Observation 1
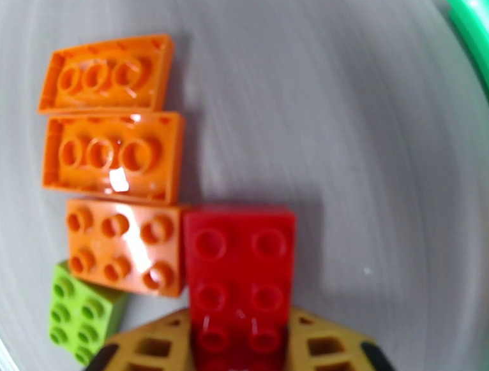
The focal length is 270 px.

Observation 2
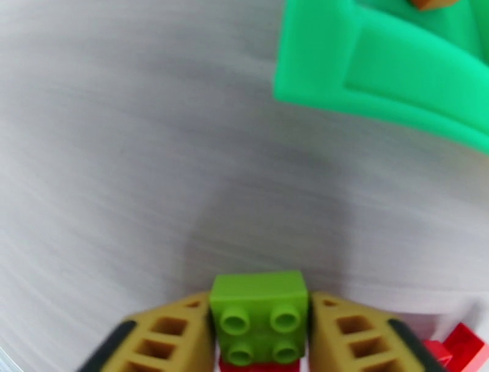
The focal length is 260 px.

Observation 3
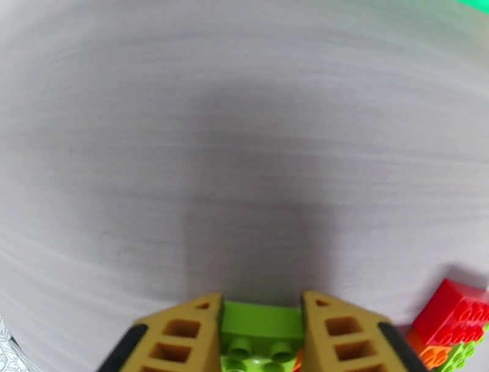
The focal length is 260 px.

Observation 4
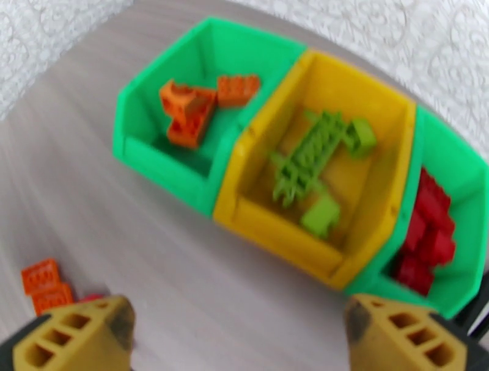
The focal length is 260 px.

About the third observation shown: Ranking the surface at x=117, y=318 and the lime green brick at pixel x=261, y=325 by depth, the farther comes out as the surface at x=117, y=318.
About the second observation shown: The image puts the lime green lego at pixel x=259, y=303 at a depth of 71 mm.
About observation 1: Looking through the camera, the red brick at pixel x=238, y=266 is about 73 mm away.
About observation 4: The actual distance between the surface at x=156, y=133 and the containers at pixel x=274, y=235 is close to 170 mm.
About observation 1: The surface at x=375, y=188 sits 99 mm from the camera.
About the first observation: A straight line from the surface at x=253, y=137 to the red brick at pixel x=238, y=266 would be 50 mm long.
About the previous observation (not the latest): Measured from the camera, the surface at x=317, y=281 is 94 mm away.
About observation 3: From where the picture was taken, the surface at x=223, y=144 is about 85 mm away.
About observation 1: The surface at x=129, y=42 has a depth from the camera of 87 mm.
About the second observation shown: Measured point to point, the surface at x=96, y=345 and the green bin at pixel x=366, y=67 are 178 mm apart.
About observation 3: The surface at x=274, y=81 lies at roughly 80 mm from the camera.
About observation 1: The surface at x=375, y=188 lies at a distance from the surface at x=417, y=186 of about 23 mm.
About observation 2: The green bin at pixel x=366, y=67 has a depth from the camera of 51 mm.
